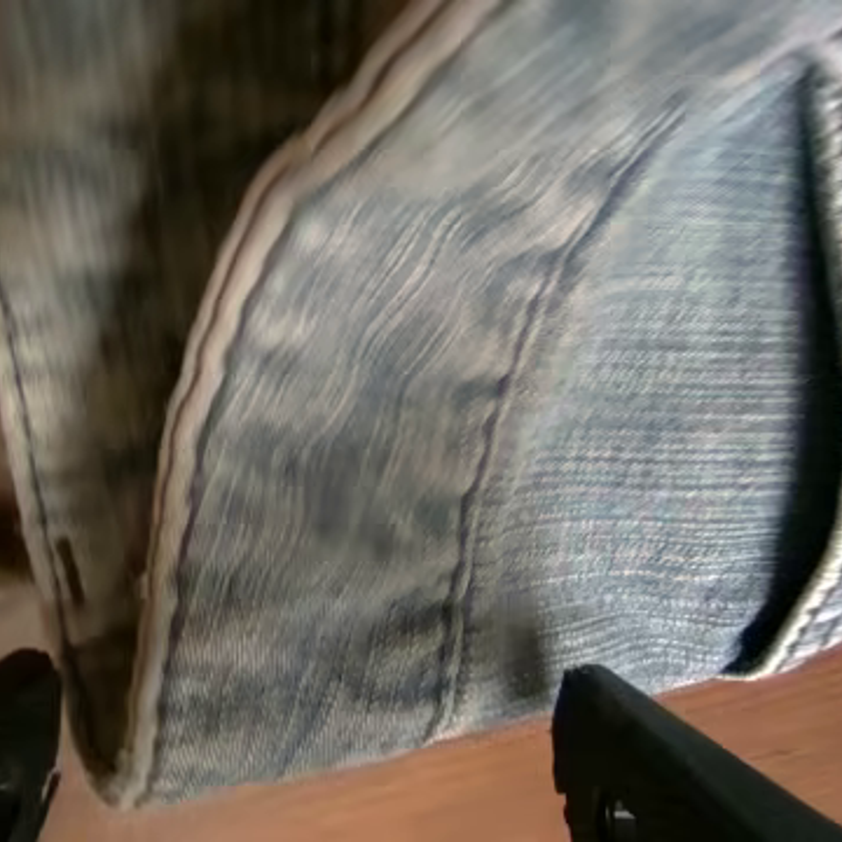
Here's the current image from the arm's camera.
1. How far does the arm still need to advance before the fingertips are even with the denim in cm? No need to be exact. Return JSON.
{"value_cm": 3}
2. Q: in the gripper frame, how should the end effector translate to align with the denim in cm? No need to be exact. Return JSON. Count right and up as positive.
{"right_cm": 5, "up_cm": 5}
